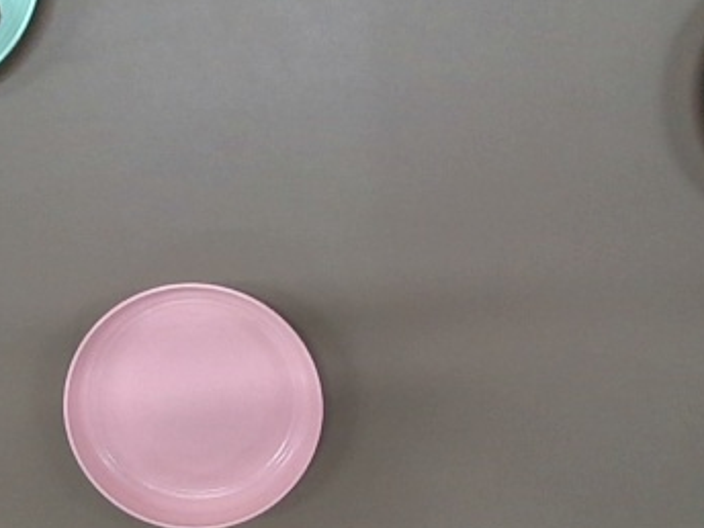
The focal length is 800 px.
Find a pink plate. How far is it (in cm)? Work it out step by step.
Pixel: (195, 402)
Opposite edges: (66, 407), (322, 407)
Size in the image = 322 - 66 = 256 px
True size ≈ 19.6 cm
Depth = focal length × true size / size in the image = 800 × 19.6 / 256 = 61.3 cm
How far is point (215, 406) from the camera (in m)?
0.62
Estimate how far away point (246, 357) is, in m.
0.62
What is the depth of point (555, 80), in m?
0.59
